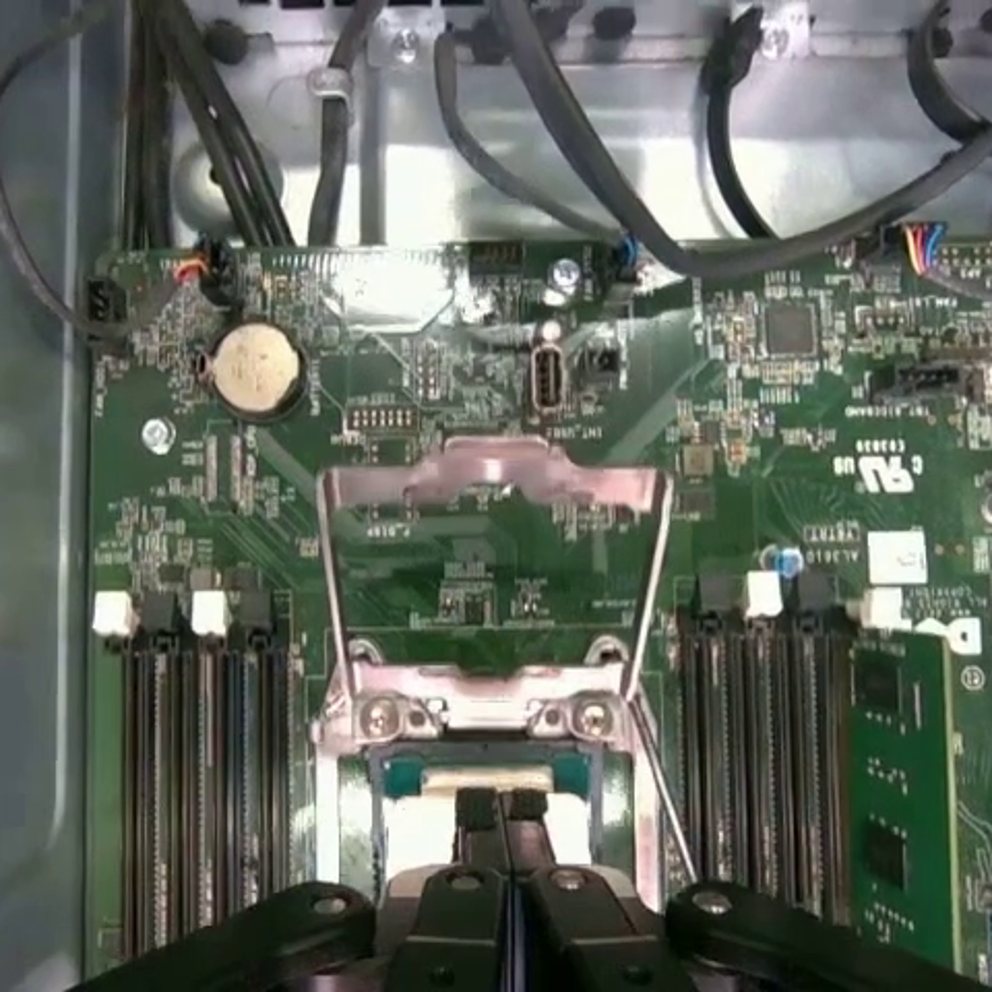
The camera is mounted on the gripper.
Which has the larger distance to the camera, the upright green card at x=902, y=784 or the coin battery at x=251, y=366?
The coin battery.
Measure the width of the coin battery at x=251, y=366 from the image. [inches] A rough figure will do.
1 in.
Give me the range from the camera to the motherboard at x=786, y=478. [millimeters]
186 mm.
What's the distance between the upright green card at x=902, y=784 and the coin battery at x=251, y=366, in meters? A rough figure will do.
0.16 m.
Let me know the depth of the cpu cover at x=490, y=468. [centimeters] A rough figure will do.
18 cm.
